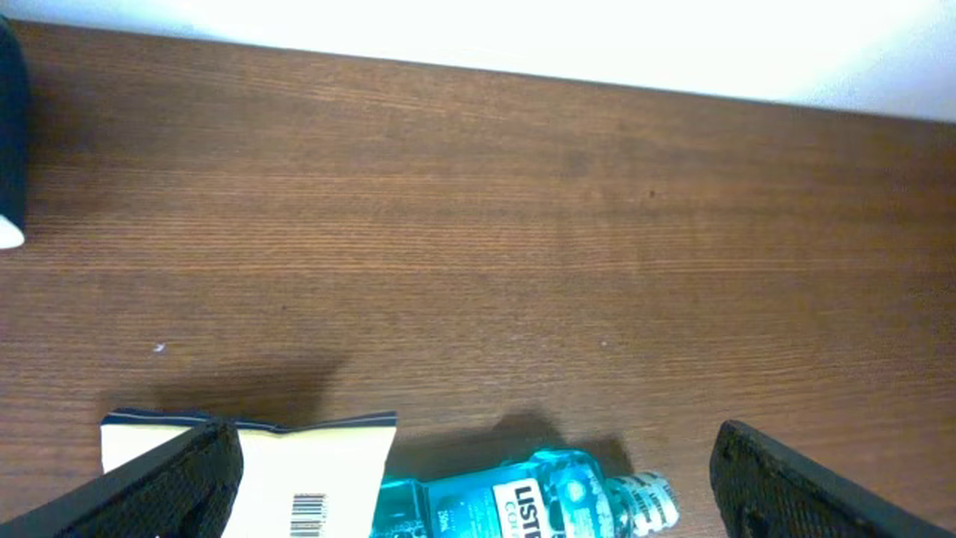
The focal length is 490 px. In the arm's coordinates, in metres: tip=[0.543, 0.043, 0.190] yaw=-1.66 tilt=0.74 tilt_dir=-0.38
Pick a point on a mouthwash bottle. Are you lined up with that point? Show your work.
Mouthwash bottle: at (545, 498)
Spot straight below the gripper: (395, 421)
Gap right in the image ≈ 0.080 m
Gap up in the image ≈ -0.039 m
Image right, in the arm's axes = (cos(yaw), sin(yaw)) = (cos(-1.66), sin(-1.66)) = (-0.089, -0.996)
Image up, in the arm's axes = (-sin(yaw), cos(yaw)) = (0.996, -0.089)
Move = gap right × image right + gap up × image up = 0.080 × (-0.089, -0.996) + (-0.039) × (0.996, -0.089) = (-0.046, -0.076) m
Goal = tip + move = (0.543, 0.043) + (-0.046, -0.076) = (0.497, -0.033) m
Distance to move = √((-0.046)² + (-0.076)²) = 0.089 m
Lined up (within 0.02 m)? 0.089 ≥ 0.02, so no
